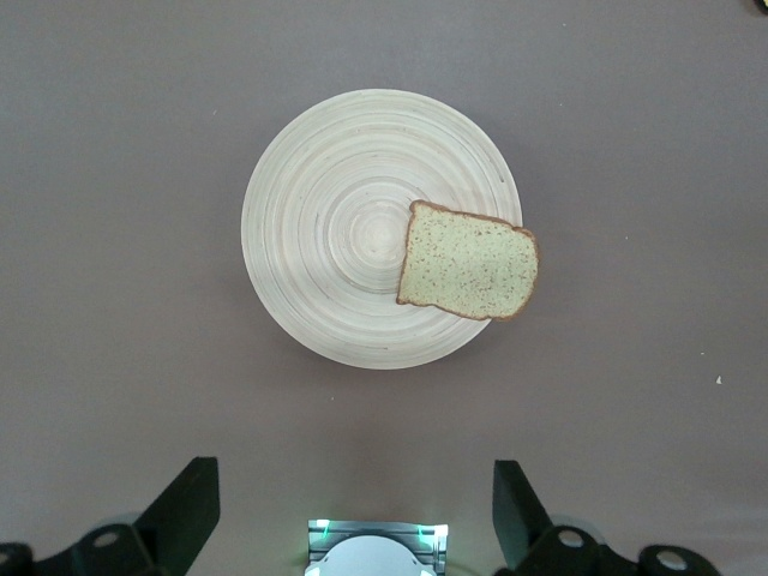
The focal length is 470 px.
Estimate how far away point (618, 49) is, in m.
0.47
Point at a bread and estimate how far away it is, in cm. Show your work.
Position in the image: (469, 261)
Endpoints: (406, 251), (536, 279)
Size in the image = sqrt((536 - 406)^2 + (279 - 251)^2) = 133 px
Actual size ≈ 13.9 cm
Depth = focal length * actual size / size in the image = 470 * 13.9 / 133 = 49.1 cm
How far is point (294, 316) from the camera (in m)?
0.53
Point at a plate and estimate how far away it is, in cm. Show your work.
Position in the image: (325, 229)
Endpoints: (332, 359), (421, 94)
Size in the image = sqrt((421 - 332)^2 + (359 - 94)^2) = 280 px
Actual size ≈ 29.8 cm
Depth = focal length * actual size / size in the image = 470 * 29.8 / 280 = 50.0 cm
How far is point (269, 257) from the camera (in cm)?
51.0
